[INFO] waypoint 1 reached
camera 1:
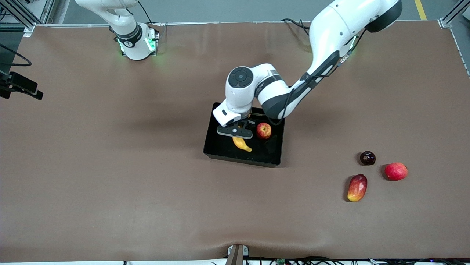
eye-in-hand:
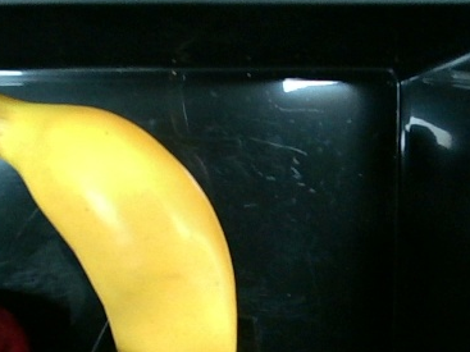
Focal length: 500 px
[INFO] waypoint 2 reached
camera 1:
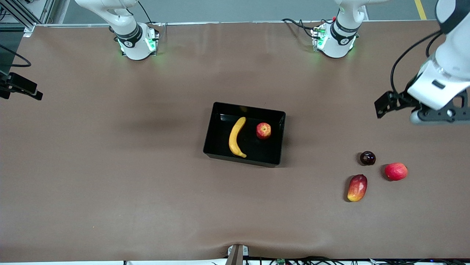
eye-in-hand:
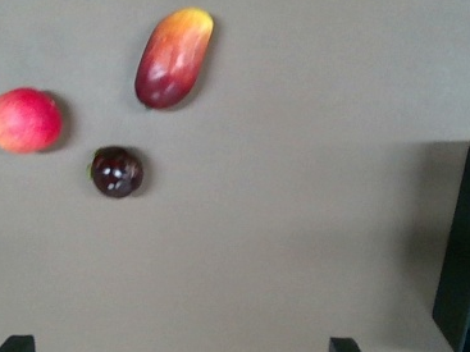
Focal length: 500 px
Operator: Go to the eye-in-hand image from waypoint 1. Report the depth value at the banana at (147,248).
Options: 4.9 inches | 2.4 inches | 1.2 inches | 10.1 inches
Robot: 4.9 inches
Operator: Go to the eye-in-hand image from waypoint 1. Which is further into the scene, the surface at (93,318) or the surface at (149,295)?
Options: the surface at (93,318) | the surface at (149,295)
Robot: the surface at (93,318)
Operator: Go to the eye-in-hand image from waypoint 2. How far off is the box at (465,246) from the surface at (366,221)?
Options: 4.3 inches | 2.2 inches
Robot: 4.3 inches
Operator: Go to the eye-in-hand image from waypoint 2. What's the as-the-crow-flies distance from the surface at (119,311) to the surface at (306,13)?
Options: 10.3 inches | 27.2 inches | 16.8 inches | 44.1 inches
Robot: 16.8 inches
